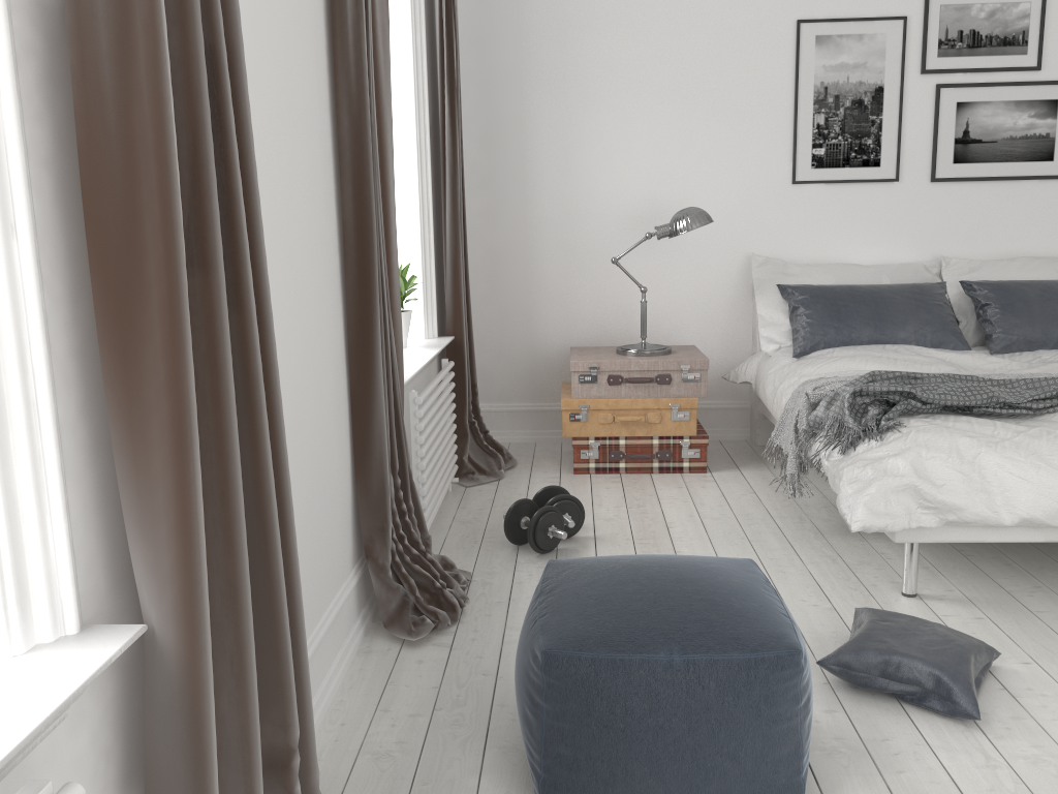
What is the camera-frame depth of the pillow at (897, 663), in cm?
236.6
